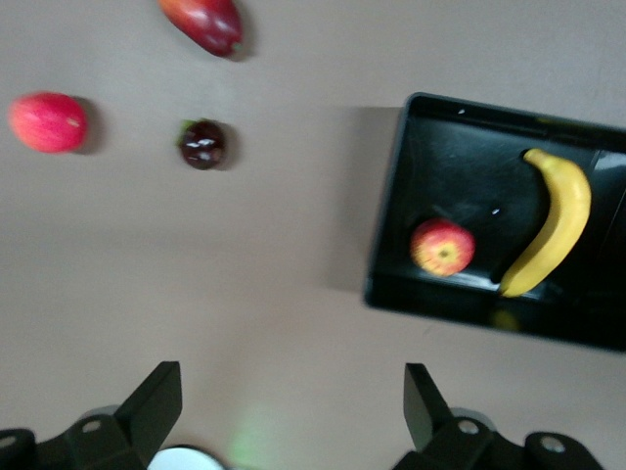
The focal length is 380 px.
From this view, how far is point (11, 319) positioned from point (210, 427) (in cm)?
37.1

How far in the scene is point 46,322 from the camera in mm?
610

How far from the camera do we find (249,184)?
515 millimetres

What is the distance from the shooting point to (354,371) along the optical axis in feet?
1.927

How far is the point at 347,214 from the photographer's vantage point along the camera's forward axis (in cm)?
51.7

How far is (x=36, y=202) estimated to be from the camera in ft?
1.802

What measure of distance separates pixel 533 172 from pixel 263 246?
0.369 meters

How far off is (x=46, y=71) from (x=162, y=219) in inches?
9.41

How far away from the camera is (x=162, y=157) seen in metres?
0.514

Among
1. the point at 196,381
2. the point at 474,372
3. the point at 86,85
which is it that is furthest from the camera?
the point at 196,381

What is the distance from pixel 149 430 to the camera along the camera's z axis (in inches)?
4.82

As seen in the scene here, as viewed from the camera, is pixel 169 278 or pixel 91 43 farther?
pixel 169 278

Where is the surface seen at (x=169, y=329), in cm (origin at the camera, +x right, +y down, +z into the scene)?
(-23.0, 14.2, 59.4)

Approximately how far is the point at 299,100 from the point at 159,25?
195 mm

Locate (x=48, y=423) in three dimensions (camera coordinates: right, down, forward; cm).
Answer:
(-47.8, 32.9, 67.2)

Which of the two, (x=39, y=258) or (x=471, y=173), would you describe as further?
(x=39, y=258)

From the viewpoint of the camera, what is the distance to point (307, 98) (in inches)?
18.77
